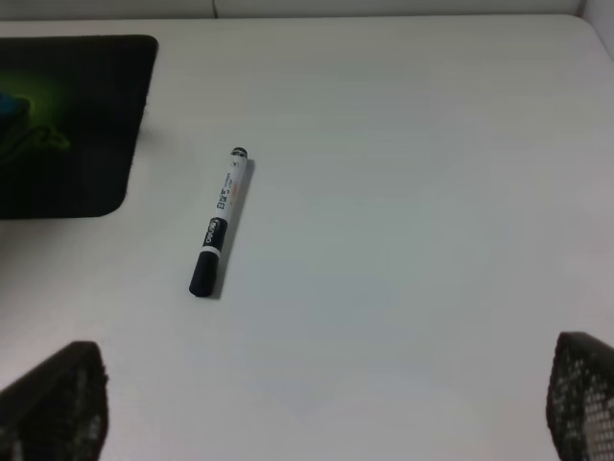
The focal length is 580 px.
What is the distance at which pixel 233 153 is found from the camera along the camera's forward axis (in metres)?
0.486

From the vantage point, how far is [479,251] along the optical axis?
0.437m

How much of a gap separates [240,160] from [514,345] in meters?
0.254

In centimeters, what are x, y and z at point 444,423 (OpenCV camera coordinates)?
(8.6, 11.6, 35.9)

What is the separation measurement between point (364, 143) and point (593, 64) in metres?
0.252

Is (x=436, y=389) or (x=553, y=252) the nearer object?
(x=436, y=389)

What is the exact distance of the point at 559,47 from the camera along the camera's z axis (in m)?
0.588

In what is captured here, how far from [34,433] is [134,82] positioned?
515 mm

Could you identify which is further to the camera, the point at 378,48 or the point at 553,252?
the point at 378,48

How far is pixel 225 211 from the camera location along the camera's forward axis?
1.477ft

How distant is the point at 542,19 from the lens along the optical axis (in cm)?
61.8

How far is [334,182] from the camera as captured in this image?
481 millimetres

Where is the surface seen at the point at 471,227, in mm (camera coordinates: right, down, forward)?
(130, -5, 451)

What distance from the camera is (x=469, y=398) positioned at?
0.368 metres

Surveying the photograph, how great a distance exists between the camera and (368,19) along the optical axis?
0.624 m

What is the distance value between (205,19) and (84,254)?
0.314 m

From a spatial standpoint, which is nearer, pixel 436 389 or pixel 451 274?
pixel 436 389

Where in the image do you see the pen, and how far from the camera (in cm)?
(220, 222), 44.2 cm
